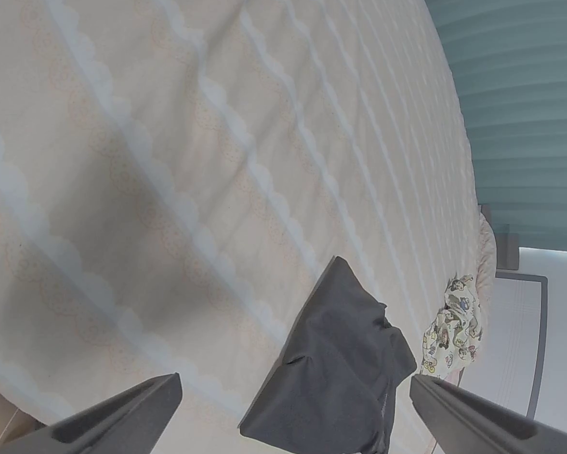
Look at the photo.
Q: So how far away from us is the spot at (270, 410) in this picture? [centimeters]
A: approx. 18.9 centimeters
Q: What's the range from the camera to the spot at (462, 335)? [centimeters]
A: approx. 58.1 centimeters
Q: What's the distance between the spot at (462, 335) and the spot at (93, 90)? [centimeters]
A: approx. 87.9 centimeters
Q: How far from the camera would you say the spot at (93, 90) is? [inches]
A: approx. 4.8 inches
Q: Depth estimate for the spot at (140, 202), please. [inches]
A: approx. 5.7 inches
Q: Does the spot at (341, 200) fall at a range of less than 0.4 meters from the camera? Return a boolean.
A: true
